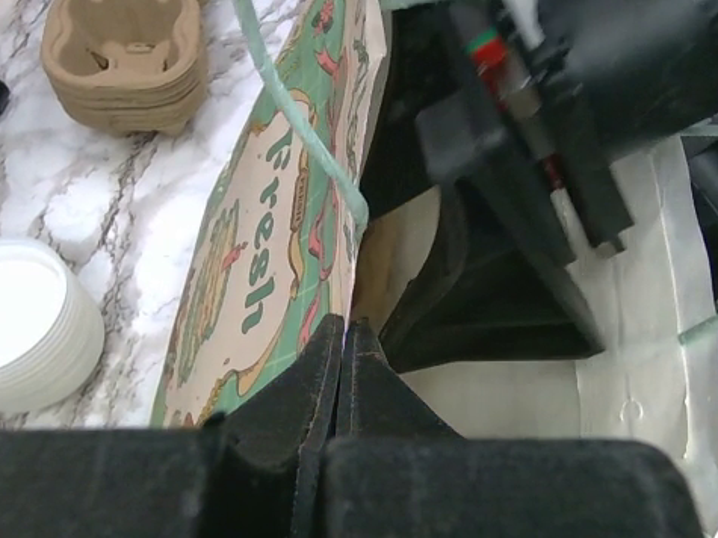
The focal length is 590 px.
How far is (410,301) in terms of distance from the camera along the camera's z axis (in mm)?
191

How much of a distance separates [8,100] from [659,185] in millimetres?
485

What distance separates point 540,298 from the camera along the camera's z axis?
18.1cm

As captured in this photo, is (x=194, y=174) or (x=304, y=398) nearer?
(x=304, y=398)

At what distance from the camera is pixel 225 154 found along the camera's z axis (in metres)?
0.477

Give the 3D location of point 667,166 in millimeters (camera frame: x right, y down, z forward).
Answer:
(110, -36, 207)

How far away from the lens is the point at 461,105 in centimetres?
14.2

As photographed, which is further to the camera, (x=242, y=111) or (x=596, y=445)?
(x=242, y=111)

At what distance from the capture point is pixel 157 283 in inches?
16.75

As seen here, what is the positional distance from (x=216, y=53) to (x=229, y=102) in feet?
0.185

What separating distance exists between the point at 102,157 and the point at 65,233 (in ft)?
0.228

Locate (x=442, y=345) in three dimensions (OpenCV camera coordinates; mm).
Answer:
(28, 26, 202)

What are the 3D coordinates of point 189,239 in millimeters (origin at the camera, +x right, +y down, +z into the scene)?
(-126, -22, 442)

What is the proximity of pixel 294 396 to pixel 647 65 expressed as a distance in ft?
0.402

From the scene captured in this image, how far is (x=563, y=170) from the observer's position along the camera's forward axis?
160mm

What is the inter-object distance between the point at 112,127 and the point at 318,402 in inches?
15.56

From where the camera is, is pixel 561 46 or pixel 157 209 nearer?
pixel 561 46

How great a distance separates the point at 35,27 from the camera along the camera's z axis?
0.517 metres

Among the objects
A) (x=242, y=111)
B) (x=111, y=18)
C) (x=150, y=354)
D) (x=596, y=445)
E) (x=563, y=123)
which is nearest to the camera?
(x=596, y=445)

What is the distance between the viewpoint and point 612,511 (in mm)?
31

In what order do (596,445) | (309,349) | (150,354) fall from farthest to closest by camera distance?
(150,354) > (309,349) > (596,445)

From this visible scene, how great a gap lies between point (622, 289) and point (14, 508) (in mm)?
219

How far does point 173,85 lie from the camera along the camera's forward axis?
15.76 inches
